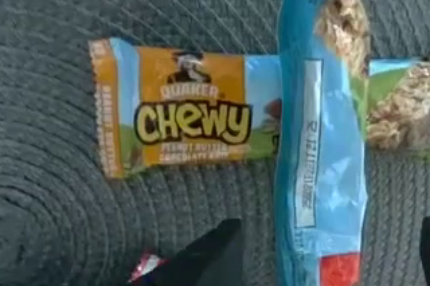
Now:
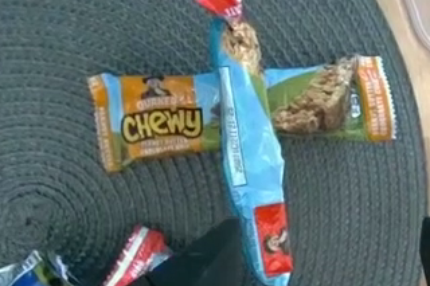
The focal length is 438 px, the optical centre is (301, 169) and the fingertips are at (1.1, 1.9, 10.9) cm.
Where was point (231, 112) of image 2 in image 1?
[314, 126]
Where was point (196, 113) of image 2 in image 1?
[244, 111]
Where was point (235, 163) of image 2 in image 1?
[304, 195]
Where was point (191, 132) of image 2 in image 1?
[234, 136]
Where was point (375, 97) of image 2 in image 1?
out of view
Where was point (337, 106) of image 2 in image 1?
[426, 119]
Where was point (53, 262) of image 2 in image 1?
out of view
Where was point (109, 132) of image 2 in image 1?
[115, 123]
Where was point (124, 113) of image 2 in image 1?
[140, 100]
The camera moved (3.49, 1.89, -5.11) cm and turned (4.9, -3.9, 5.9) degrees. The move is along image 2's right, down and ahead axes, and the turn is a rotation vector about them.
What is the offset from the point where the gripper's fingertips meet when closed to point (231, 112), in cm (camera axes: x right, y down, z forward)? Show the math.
Match in image 1: (314, 126)
Lens distortion: small
With the camera's turn undone = (314, 126) rotated by (-4.9, 3.9, -5.9) degrees = (341, 161)
Shift in x = 341 − 231 = 110 px
Pixels from centre = 341 − 301 = 40 px
Depth = (focal length × move right − pixels from centre × move ahead) ÷ shift = (438 × 3.49 − 40 × (-5.11)) ÷ 110 = (1528.62 − (-204.4)) ÷ 110 = 1733.02 ÷ 110 = 15.8 cm
Right of the camera = (x − centre x) × depth ÷ focal length = (231 − 301) × 15.8 ÷ 438 = -2.5 cm
Down from the camera = (y − centre y) × depth ÷ focal length = (112 − 169) × 15.8 ÷ 438 = -2.1 cm
Offset = (right, down, depth) − fingertips = (-2.5, -2.1, 15.8) − (1.1, 1.9, 10.9) = (-3.6, -4.0, 4.9) cm
Between the fingers? no
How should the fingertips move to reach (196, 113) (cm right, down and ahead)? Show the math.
Match in image 1: (244, 111)
Lens distortion: small
With the camera's turn undone = (244, 111) rotated by (-4.9, 3.9, -5.9) degrees = (271, 154)
Shift in x = 271 − 196 = 75 px
Pixels from centre = 271 − 301 = -30 px
Depth = (focal length × move right − pixels from centre × move ahead) ÷ shift = (438 × 3.49 − (-30) × (-5.11)) ÷ 75 = (1528.62 − 153.3) ÷ 75 = 1375.32 ÷ 75 = 18.3 cm
Right of the camera = (x − centre x) × depth ÷ focal length = (196 − 301) × 18.3 ÷ 438 = -4.4 cm
Down from the camera = (y − centre y) × depth ÷ focal length = (113 − 169) × 18.3 ÷ 438 = -2.3 cm
Offset = (right, down, depth) − fingertips = (-4.4, -2.3, 18.3) − (1.1, 1.9, 10.9) = (-5.5, -4.2, 7.4) cm
Between the fingers? no
